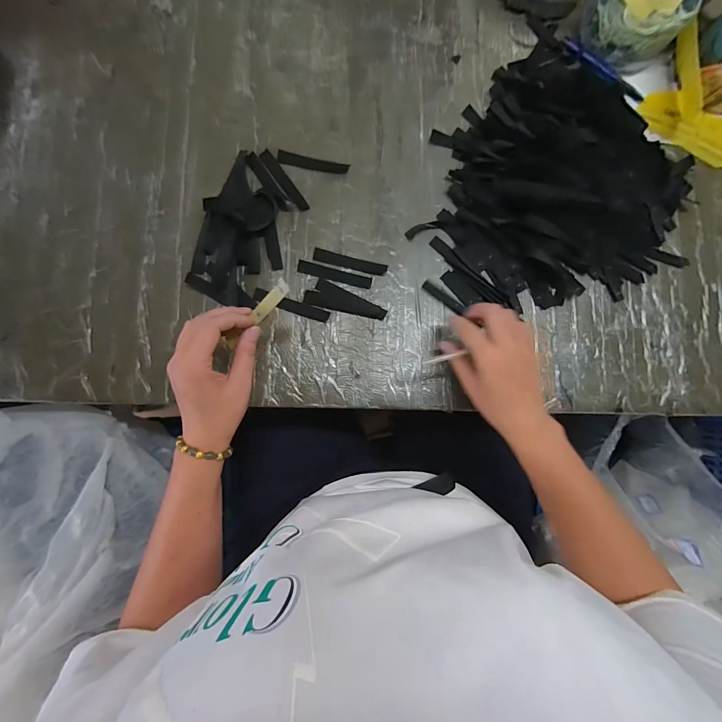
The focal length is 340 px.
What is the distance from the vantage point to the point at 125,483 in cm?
39.8

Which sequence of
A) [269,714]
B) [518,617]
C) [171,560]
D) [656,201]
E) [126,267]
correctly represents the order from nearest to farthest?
[269,714]
[518,617]
[171,560]
[126,267]
[656,201]

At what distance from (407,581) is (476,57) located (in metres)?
0.62

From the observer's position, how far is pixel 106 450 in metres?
0.39

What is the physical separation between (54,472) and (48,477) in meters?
0.01

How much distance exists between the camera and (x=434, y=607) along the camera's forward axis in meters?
0.19

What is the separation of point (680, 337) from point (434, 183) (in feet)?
1.21

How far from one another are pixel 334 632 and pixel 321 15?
665mm

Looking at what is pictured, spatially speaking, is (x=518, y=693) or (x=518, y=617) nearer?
(x=518, y=693)

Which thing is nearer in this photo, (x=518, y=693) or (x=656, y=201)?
(x=518, y=693)

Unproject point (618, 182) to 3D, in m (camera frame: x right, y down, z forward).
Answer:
(0.318, -0.220, 0.421)

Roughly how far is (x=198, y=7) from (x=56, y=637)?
0.73 metres

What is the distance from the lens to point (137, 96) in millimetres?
422

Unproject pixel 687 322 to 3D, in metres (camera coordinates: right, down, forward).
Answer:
(0.419, -0.050, 0.438)

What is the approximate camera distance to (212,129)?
16.90 inches

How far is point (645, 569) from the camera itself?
0.31 m

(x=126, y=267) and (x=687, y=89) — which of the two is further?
(x=687, y=89)

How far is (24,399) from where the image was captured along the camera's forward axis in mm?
373

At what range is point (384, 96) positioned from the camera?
0.45m

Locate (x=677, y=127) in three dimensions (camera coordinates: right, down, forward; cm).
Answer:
(43.5, -32.1, 46.9)

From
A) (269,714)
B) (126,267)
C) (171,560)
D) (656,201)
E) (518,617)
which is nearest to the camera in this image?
(269,714)

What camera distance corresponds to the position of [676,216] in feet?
1.48

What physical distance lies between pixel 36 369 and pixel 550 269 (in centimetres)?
60.2
